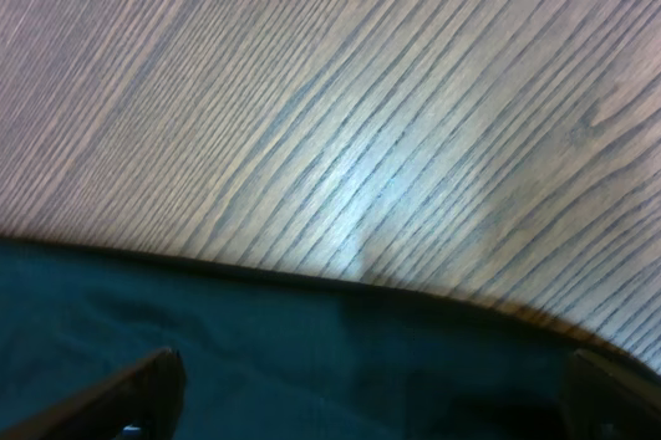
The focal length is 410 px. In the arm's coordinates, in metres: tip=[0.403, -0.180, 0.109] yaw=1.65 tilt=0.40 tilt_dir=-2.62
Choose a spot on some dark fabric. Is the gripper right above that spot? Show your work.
Dark fabric: at (331, 362)
Going straight down, the gripper lands at: (411, 274)
Offset right in the image ≈ -0.043 m
Offset up in the image ≈ -0.050 m
Image right, in the arm's axes = (cos(yaw), sin(yaw)) = (cos(1.65), sin(1.65)) = (-0.079, 0.997)
Image up, in the arm's axes = (-sin(yaw), cos(yaw)) = (-0.997, -0.079)
Move = offset right · image right + offset up · image up = -0.043 · (-0.079, 0.997) + (-0.050) · (-0.997, -0.079) = (0.053, -0.039) m
New position = tip + move = (0.403, -0.180) + (0.053, -0.039) = (0.456, -0.219) m
Length of the move = √(0.053² + (-0.039)²) = 0.066 m
Lined up (within 0.02 m)? 0.066 ≥ 0.02, so no
